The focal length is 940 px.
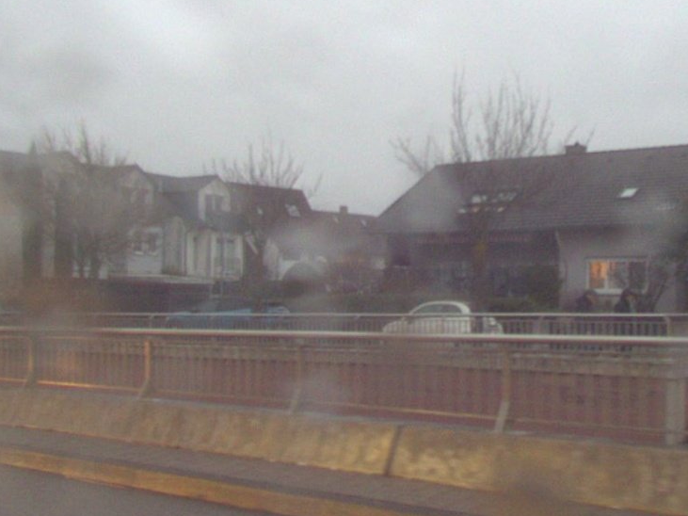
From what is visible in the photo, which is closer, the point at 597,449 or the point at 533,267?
the point at 597,449

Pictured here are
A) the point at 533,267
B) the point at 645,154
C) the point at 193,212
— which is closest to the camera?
the point at 533,267

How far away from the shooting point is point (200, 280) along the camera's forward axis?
5351 cm

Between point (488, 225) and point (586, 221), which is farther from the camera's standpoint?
point (586, 221)

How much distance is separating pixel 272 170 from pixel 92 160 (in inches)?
882

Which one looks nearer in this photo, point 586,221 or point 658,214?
point 658,214

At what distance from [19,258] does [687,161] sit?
32548mm

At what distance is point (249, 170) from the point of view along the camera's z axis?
2265 centimetres

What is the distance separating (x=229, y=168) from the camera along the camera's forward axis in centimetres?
2325

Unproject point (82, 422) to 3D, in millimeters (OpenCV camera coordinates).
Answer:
(-2572, 1579, 9314)

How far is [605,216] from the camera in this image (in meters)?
36.5

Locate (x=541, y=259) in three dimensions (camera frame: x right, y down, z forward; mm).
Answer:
(8545, 60, 40215)

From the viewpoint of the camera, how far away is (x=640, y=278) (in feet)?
110

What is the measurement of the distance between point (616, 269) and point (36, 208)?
2556 cm

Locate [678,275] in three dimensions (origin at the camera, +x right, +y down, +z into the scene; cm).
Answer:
(1166, 58, 3227)

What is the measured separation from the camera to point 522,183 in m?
18.4

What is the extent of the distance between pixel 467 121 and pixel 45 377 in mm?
12096

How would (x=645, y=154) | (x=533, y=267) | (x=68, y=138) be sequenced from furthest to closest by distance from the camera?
(x=68, y=138)
(x=645, y=154)
(x=533, y=267)

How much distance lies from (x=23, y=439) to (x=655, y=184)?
32.7 metres

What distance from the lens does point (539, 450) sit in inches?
599

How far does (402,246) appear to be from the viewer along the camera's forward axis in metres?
43.9

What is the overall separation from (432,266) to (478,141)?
24.7 meters

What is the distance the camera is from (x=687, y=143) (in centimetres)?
4007
